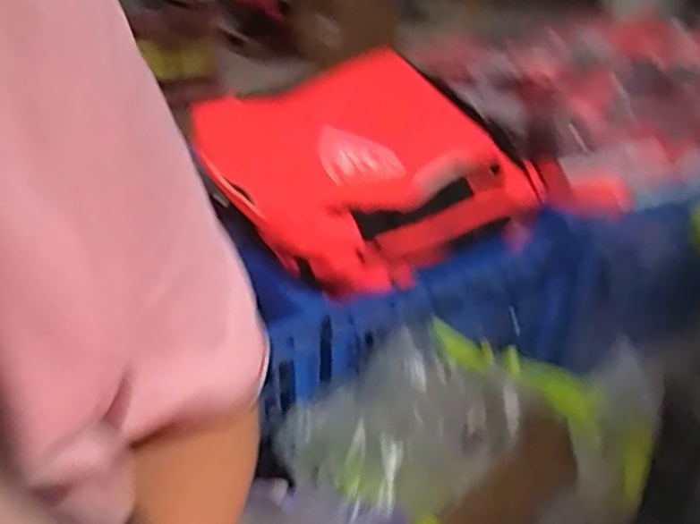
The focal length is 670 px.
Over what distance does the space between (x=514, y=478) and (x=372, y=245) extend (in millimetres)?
512

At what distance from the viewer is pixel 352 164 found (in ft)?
4.05

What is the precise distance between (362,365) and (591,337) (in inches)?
20.25

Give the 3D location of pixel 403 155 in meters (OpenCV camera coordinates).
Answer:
(0.100, -0.200, 1.261)

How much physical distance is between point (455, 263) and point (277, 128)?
0.40 metres

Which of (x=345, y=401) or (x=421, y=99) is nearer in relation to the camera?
(x=345, y=401)

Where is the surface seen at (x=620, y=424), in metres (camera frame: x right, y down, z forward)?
(0.509, 0.305, 1.267)

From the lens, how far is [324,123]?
1269 mm

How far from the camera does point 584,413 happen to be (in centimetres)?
130.3

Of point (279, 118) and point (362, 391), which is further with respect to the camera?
point (279, 118)

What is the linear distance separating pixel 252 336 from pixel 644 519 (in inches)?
18.67

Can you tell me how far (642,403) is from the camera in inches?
50.64

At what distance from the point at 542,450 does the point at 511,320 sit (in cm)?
26.5

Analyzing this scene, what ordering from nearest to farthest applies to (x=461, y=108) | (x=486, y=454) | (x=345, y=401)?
(x=345, y=401) < (x=486, y=454) < (x=461, y=108)

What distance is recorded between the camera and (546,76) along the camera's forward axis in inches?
55.74

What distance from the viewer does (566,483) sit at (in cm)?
118.2

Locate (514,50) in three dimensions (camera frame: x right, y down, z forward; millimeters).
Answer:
(367, -472, 1503)

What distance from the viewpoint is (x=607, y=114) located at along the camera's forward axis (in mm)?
1407

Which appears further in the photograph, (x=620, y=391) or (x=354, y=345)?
(x=620, y=391)

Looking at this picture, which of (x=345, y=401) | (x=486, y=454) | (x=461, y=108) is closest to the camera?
(x=345, y=401)

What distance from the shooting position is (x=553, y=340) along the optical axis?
1356 mm

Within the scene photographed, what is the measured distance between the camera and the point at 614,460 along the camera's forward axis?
50.07 inches

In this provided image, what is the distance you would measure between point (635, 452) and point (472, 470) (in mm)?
322
